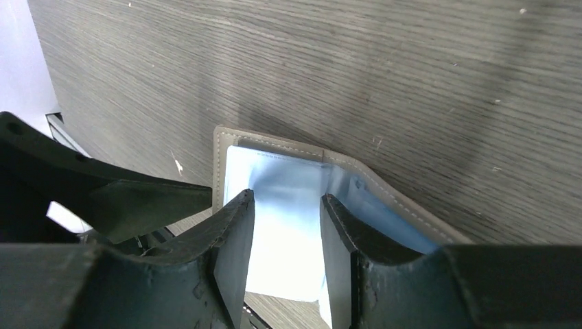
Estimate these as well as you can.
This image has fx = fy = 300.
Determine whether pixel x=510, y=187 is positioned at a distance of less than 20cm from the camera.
yes

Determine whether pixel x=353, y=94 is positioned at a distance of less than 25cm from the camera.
yes

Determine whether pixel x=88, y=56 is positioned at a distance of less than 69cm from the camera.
yes

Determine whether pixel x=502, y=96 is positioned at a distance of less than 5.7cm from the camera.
no

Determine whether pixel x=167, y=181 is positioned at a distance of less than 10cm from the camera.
no

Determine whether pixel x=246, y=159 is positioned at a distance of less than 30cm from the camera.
yes

